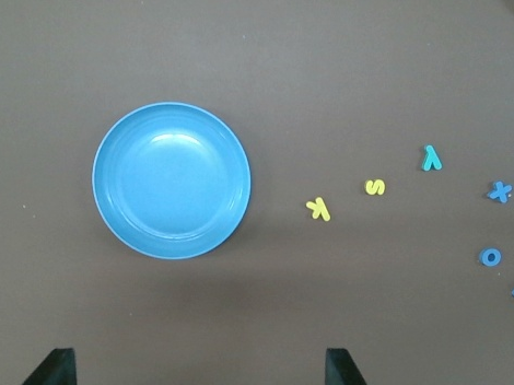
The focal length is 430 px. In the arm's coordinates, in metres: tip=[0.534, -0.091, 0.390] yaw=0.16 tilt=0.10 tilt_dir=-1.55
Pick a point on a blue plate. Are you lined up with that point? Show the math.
Blue plate: pixel (171, 178)
Going straight down, the gripper lands at: (224, 189)
Offset right in the picture ≈ -0.068 m
Offset up in the picture ≈ 0.016 m
Picture right, in the arm's axes = (cos(yaw), sin(yaw)) = (cos(0.16), sin(0.16)) = (0.987, 0.159)
Picture up, in the arm's axes = (-sin(yaw), cos(yaw)) = (-0.159, 0.987)
Move = offset right · picture right + offset up · picture up = -0.068 · (0.987, 0.159) + 0.016 · (-0.159, 0.987) = (-0.070, 0.005) m
Target = tip + move = (0.534, -0.091) + (-0.070, 0.005) = (0.464, -0.086) m
Length of the move = √((-0.070)² + 0.005²) = 0.070 m
Lined up (within 0.02 m)? 0.070 ≥ 0.02, so no
